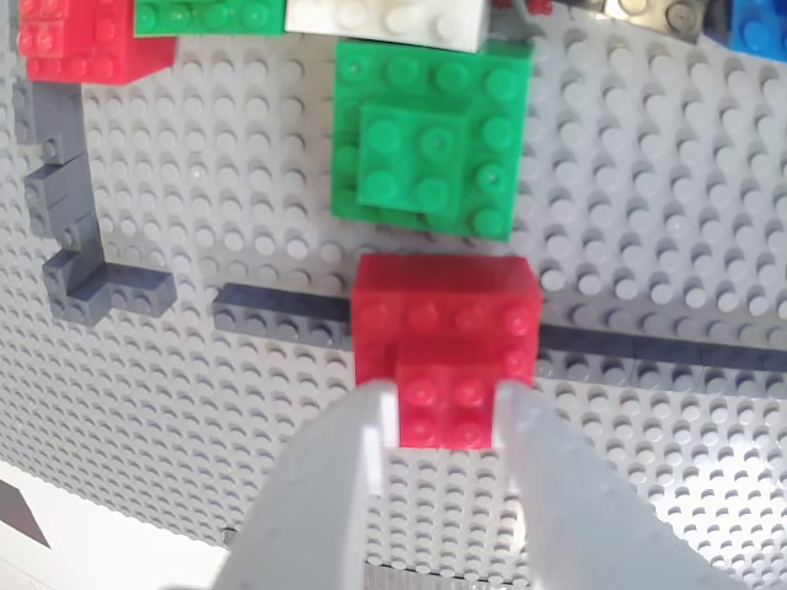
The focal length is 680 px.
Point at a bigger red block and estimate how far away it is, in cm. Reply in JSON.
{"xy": [445, 301], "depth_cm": 12.0}
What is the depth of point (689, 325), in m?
0.142
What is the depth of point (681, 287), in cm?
13.9
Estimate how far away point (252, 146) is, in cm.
14.3
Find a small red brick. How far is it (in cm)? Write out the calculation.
Pixel: (445, 391)
Edges: (354, 350), (536, 354)
Size in the image = √((536 − 354)² + (354 − 350)²) = 182 px
Real size ≈ 3.4 cm
Depth = focal length × real size / size in the image = 680 × 3.4 / 182 = 12.7 cm
